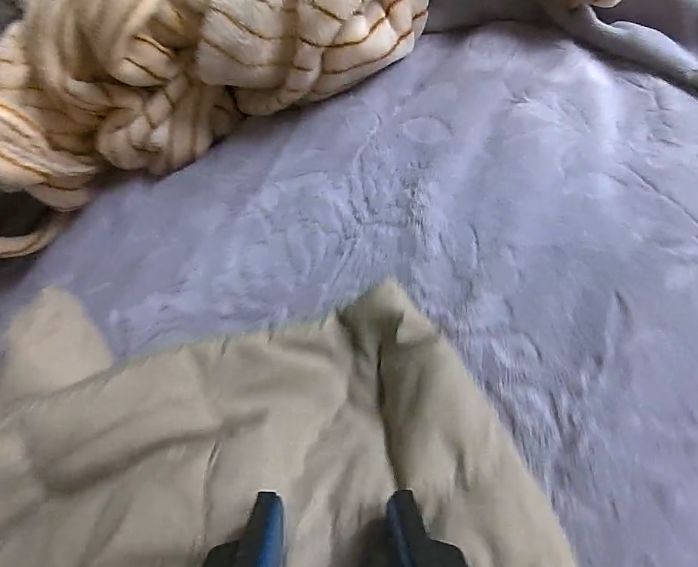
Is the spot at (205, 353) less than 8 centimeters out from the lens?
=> No.
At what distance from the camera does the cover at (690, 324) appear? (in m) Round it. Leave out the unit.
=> 0.15
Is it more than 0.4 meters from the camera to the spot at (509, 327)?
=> No.
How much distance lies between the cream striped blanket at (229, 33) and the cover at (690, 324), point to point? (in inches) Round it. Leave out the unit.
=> 11
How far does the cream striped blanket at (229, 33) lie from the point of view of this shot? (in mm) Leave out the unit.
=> 255
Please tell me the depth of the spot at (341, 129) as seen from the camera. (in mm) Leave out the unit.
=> 278
